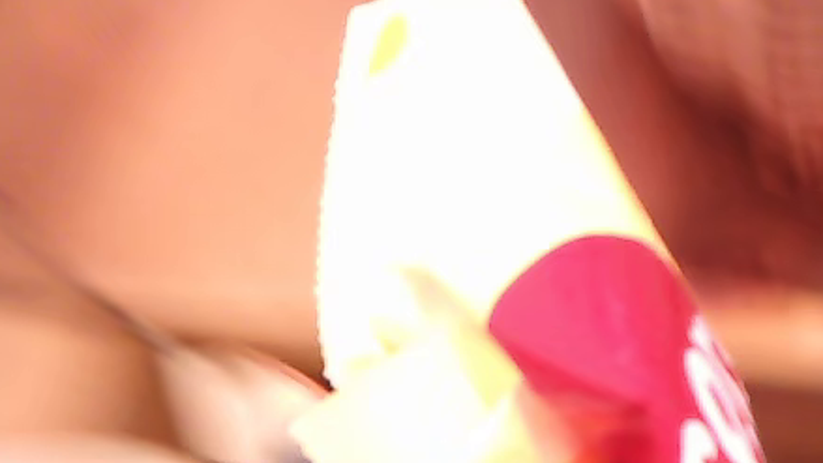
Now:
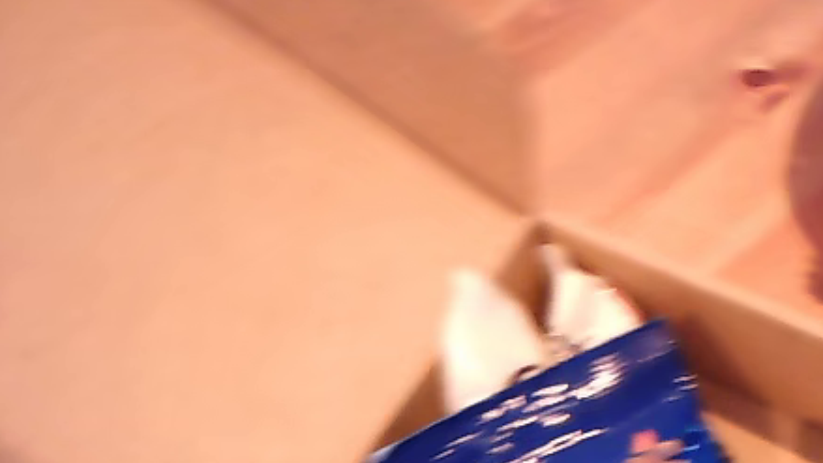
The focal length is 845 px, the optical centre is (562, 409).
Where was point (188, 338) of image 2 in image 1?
out of view
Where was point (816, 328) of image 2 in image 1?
hidden
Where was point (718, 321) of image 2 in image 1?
hidden
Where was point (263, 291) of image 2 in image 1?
out of view
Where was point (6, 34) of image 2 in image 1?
out of view
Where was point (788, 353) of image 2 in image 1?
hidden
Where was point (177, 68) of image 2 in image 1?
out of view
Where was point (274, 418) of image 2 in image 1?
out of view
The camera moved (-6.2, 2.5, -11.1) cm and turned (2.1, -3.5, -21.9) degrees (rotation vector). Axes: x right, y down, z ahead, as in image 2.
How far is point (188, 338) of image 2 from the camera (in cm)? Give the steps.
In image 1: out of view, so can't triangulate
Depth by eye ≈ 27.5 cm
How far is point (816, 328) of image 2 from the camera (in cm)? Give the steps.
In image 1: hidden, so can't triangulate
Depth by eye ≈ 27.6 cm
